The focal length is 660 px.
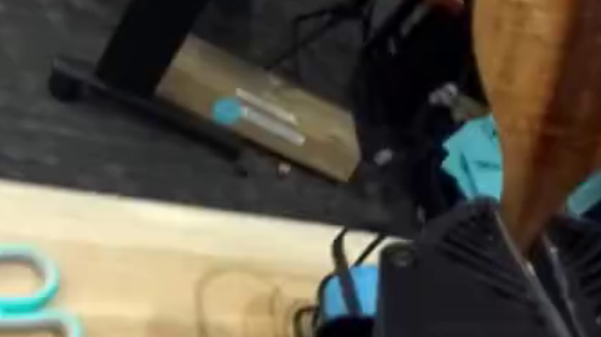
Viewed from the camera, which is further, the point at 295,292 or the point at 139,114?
the point at 139,114

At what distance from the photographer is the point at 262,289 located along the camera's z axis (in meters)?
0.464

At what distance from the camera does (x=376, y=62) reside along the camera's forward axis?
2754 millimetres

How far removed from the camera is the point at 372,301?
15.53 inches

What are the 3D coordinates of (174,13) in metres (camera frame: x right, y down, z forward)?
(-0.294, -0.367, 1.595)

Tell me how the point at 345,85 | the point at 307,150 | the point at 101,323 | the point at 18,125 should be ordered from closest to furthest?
1. the point at 101,323
2. the point at 18,125
3. the point at 307,150
4. the point at 345,85

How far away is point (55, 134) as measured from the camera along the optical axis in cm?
165.9

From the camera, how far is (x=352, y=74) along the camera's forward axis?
8.953 ft

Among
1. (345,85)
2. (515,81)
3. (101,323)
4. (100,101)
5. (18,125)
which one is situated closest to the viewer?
(515,81)

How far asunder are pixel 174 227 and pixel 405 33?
245.5 centimetres

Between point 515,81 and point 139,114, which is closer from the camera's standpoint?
point 515,81

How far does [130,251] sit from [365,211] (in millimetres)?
1743

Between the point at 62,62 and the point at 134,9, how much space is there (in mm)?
255

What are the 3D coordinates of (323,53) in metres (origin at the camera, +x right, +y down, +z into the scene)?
(0.101, -0.476, 2.711)

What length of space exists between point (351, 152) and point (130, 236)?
169.7 cm

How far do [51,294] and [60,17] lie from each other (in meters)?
1.756

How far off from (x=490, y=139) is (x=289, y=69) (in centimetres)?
80.7

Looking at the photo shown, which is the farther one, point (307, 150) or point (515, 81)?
point (307, 150)

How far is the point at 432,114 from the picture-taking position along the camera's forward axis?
2431 millimetres

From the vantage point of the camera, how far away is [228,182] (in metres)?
1.881

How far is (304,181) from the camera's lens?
6.794ft

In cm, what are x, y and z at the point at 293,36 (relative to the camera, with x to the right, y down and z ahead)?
(-2.5, -53.8, 270.1)

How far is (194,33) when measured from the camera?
7.660ft
